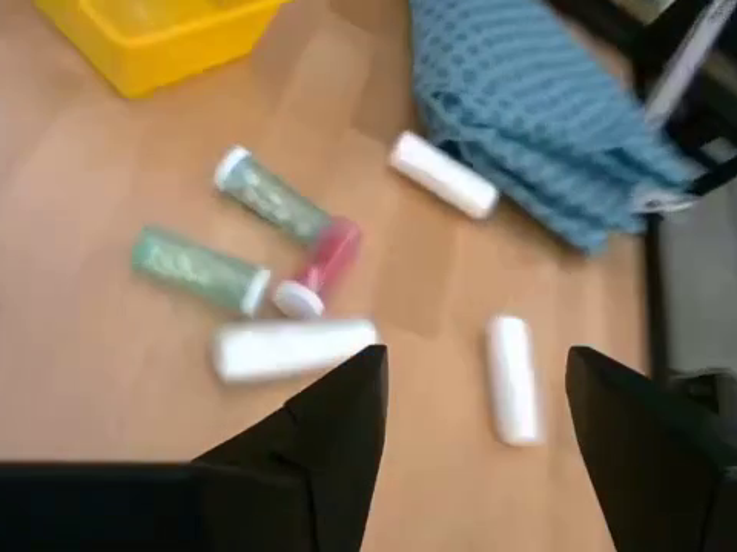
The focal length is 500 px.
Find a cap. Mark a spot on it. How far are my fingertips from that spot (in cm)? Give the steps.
Where the fingertips would meet: at (474, 368), depth ≈ 11.0 cm
Cap: at (298, 301), depth ≈ 26.9 cm
Forward = object depth − fingertip depth = 26.9 − 11.0 = 15.9 cm
Right of the fingertips ≈ -8.0 cm
Down from the fingertips ≈ -0.9 cm
Straight-line distance = √(forward² + right² + down²) = √(15.9² + (-8.0)² + (-0.9)²) = 17.8 cm
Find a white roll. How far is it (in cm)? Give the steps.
Position in the image: (418, 160)
Edges: (394, 144), (492, 207)
Apparent size = √((492 − 394)² + (207 − 144)²) = 117 px
Real size ≈ 8.4 cm
Depth = focal length × real size / apparent size = 500 × 8.4 / 117 = 35.9 cm
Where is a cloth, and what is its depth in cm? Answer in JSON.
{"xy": [527, 109], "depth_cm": 37.4}
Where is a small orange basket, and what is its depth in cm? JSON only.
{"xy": [152, 40], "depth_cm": 24.6}
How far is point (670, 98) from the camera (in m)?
0.571
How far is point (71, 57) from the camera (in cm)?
27.7
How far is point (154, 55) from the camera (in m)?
0.256
